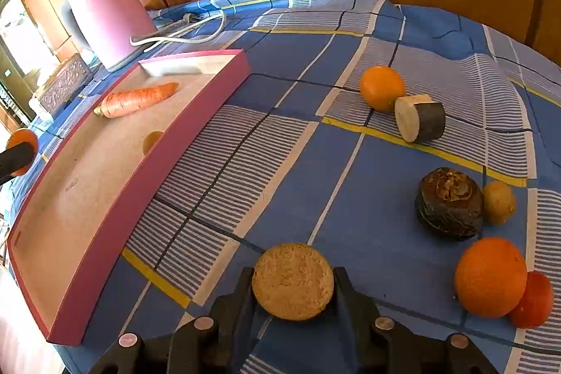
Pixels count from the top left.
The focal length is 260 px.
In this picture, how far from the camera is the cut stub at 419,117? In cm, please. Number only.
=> 14
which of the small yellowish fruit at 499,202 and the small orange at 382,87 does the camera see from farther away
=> small orange
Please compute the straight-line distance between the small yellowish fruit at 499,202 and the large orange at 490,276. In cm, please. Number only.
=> 5
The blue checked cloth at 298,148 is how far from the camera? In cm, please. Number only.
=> 17
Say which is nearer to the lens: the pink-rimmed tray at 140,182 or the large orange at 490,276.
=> large orange
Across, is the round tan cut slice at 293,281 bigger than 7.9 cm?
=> No
